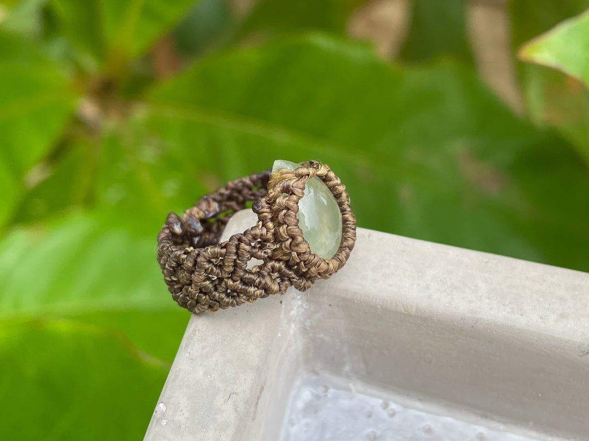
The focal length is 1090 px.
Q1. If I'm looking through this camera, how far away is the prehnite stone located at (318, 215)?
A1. About 13.6 cm.

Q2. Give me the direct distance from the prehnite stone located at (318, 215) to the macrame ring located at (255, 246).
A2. About 1.1 cm.

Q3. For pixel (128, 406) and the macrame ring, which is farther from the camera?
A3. Pixel (128, 406).

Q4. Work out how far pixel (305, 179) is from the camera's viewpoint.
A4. About 13.6 cm.

